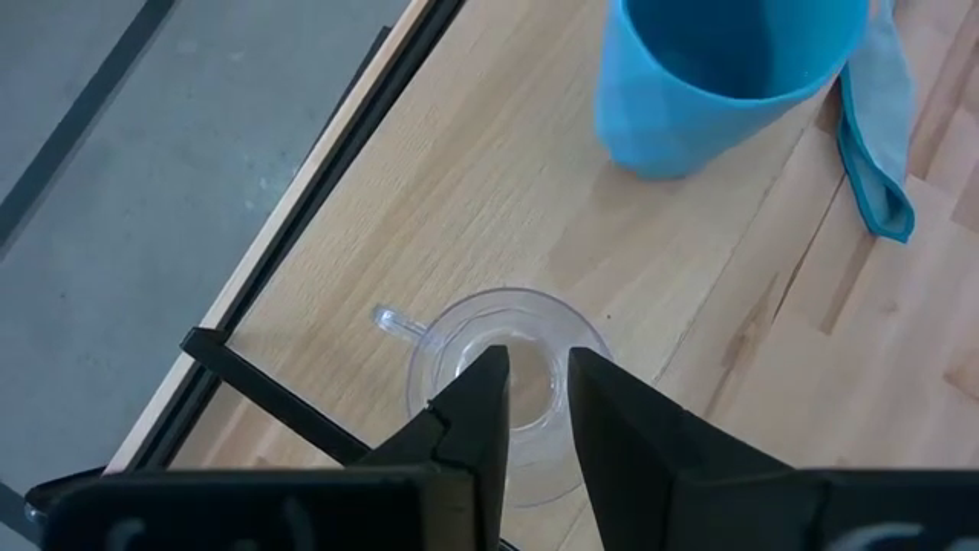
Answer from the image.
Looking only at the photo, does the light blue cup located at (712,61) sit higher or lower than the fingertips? Higher.
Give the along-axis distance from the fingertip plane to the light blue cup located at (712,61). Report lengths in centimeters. Roughly 15.1 cm.
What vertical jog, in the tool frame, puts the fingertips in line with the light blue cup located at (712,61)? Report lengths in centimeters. Up: 7.2 cm.
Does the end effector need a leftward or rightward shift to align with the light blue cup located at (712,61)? Right.
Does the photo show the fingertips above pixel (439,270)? No.
